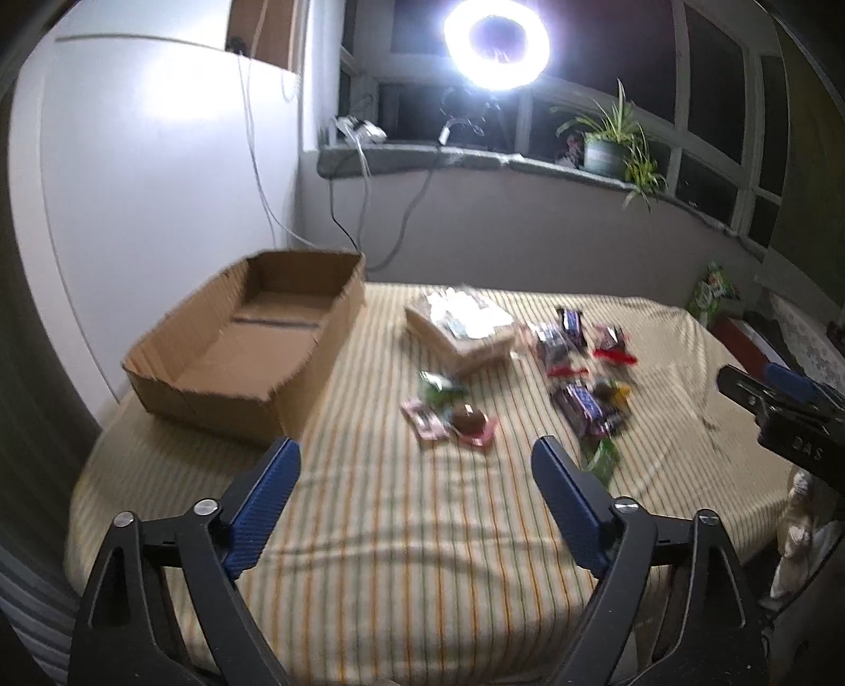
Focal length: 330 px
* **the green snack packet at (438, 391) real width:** 4 centimetres.
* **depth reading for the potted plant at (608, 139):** 59 centimetres.
